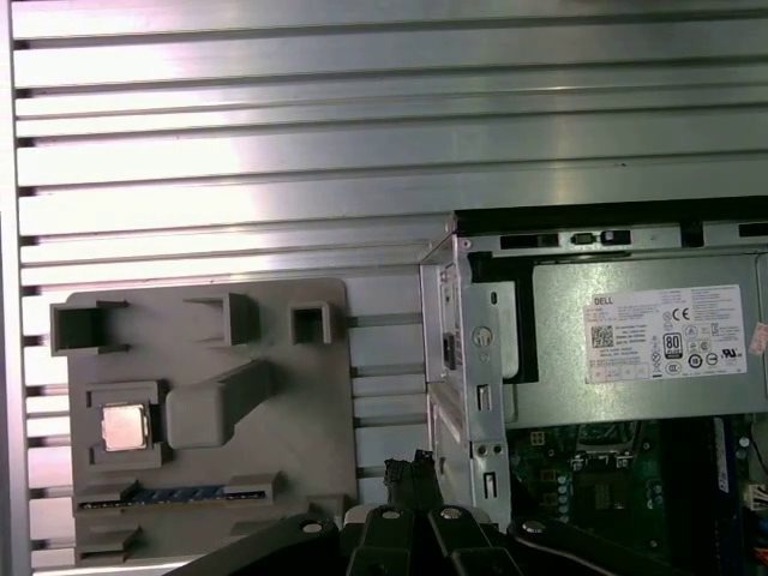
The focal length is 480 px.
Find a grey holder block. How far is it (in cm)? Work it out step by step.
Location: (204, 411)
Endpoints: (209, 379), (230, 437)
Size in the image = sqrt((230 - 209)^2 + (437 - 379)^2) = 62 px
Actual size ≈ 3.1 cm
Depth = focal length * actual size / size in the image = 480 * 3.1 / 62 = 24.0 cm
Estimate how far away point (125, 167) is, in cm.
37.9
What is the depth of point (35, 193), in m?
0.38
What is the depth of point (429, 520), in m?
0.11
